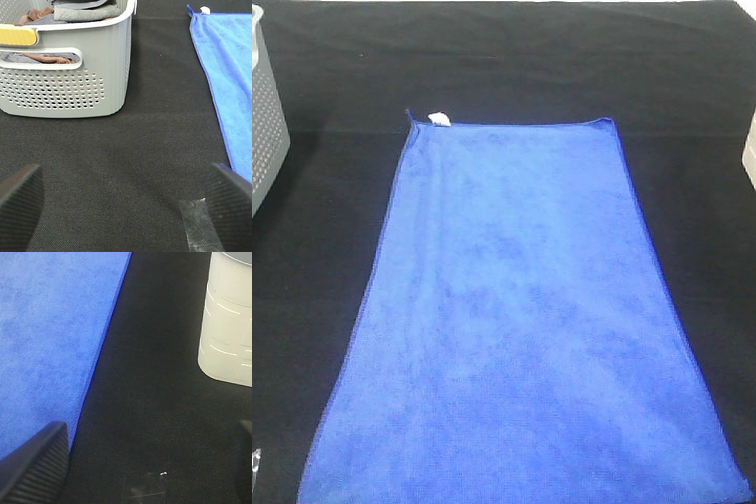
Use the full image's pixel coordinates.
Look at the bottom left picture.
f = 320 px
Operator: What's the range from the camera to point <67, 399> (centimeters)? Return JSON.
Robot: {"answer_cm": 39.2}
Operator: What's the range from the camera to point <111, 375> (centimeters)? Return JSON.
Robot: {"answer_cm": 41.2}
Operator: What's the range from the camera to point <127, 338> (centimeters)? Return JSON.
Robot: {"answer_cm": 45.0}
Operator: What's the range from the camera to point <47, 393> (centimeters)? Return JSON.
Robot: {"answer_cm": 39.7}
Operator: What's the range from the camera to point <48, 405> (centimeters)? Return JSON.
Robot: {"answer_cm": 38.7}
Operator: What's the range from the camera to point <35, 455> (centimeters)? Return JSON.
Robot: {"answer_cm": 9.3}
